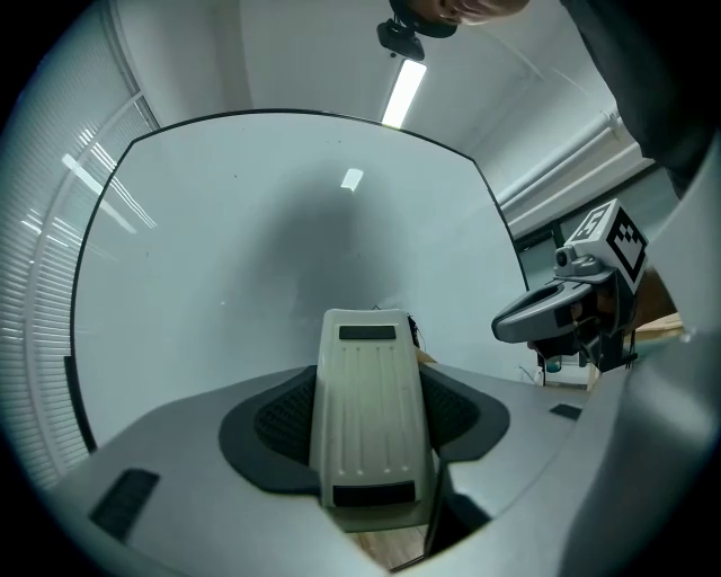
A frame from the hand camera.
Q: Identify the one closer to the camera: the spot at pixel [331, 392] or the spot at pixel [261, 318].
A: the spot at pixel [331, 392]
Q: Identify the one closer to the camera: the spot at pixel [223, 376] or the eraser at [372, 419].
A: the eraser at [372, 419]
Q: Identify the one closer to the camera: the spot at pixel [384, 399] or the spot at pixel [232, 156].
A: the spot at pixel [384, 399]
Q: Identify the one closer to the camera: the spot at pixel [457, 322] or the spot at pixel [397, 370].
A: the spot at pixel [397, 370]
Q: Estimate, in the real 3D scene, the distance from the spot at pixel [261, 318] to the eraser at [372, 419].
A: 196 mm
